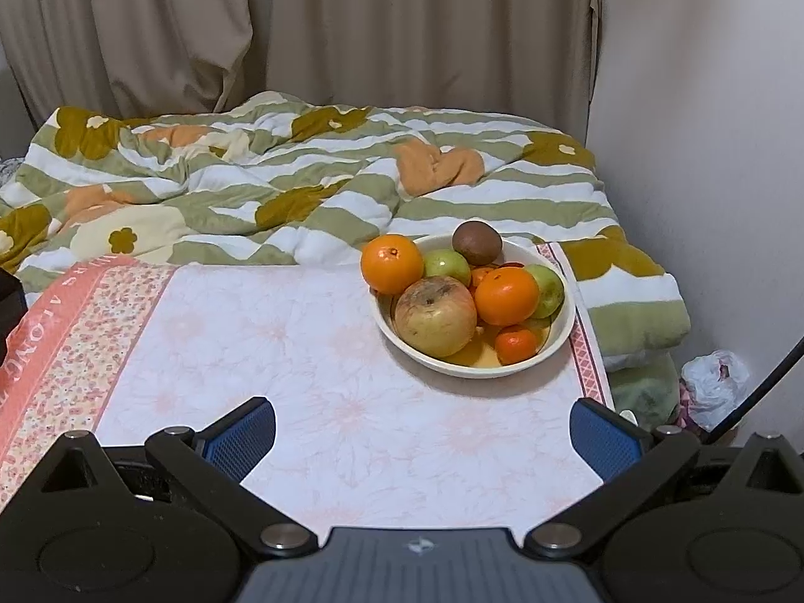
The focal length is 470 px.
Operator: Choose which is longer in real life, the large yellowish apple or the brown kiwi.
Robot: the large yellowish apple
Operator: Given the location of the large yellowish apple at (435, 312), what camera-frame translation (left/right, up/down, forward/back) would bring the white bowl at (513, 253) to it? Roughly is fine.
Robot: 92 millimeters left, 60 millimeters down, 125 millimeters back
